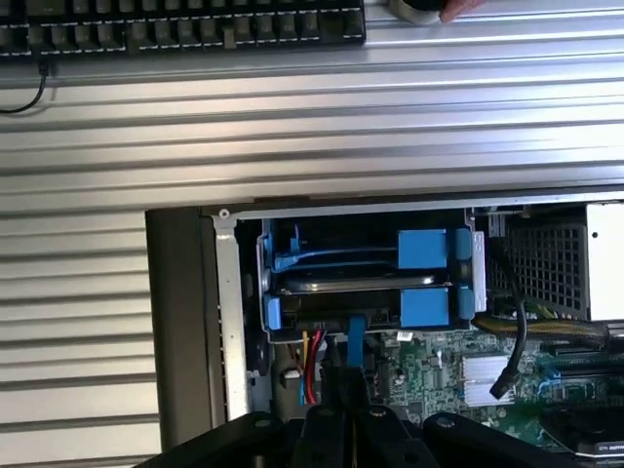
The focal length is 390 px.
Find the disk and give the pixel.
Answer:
(356, 283)

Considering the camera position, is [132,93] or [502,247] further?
[132,93]

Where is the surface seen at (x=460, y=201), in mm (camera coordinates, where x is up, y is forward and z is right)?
(19, 194, 76)

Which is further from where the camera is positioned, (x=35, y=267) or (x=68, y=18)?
(x=35, y=267)

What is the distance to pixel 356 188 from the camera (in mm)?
369

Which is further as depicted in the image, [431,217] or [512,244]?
[512,244]

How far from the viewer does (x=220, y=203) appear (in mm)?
367

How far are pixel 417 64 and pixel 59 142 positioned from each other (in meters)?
0.349

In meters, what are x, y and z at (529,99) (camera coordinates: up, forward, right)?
(0.135, 0.370, 0.213)

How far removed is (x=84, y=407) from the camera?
367 mm

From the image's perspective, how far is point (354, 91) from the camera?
0.365 meters

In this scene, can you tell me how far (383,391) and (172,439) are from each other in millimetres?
209

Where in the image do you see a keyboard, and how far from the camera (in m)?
[185, 25], 0.323 m

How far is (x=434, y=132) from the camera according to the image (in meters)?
0.369

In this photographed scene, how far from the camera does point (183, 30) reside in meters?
0.324

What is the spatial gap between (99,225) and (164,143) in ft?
0.326

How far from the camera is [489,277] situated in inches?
12.28

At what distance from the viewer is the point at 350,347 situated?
0.203 m

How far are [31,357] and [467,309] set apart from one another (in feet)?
1.294
